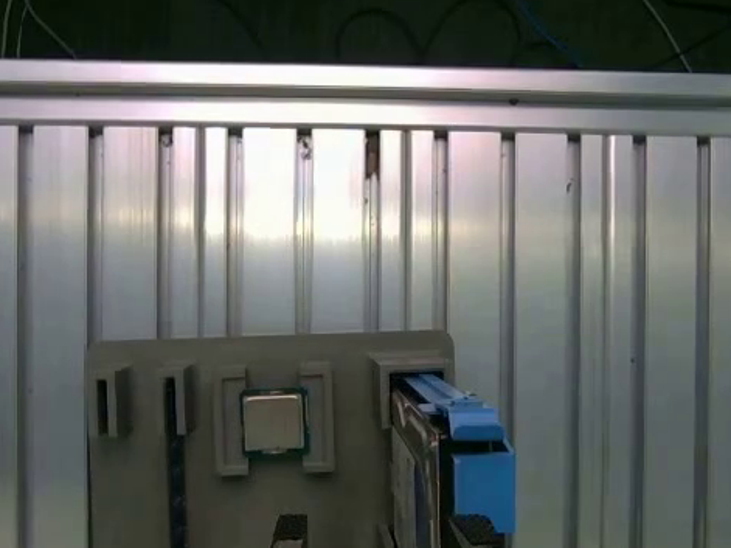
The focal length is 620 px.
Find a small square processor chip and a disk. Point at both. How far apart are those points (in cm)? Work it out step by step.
Small square processor chip: at (270, 424), depth: about 33.6 cm
Disk: at (457, 460), depth: about 19.9 cm
Offset across the image: about 7.7 cm
Depth offset = 33.6 - 19.9 = 13.7 cm
Straight-line distance = sqrt(offset across the image^2 + depth offset^2) = sqrt(7.7^2 + 13.7^2) = 15.7 cm
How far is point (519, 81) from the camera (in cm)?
36.1
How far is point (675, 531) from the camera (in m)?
0.37
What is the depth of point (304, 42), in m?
1.18
